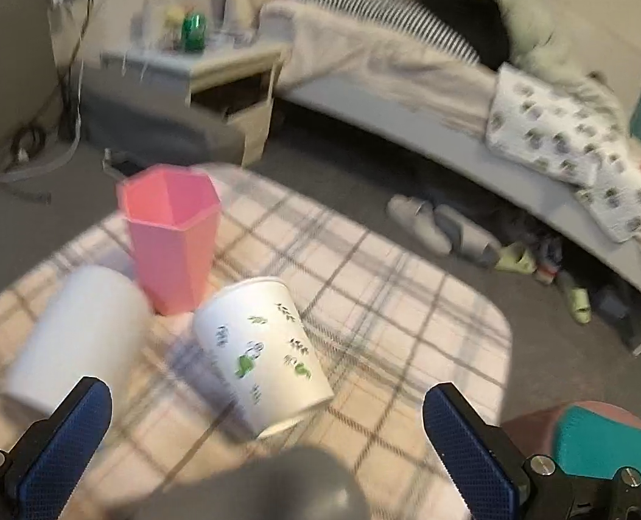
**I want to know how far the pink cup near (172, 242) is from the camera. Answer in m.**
about 0.210 m

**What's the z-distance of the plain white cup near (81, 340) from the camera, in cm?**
about 16.3 cm

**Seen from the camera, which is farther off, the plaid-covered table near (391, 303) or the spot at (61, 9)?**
the spot at (61, 9)

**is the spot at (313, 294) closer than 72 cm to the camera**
yes

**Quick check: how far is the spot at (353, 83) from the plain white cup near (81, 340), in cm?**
about 122.3 cm

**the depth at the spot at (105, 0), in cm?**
about 75.7 cm

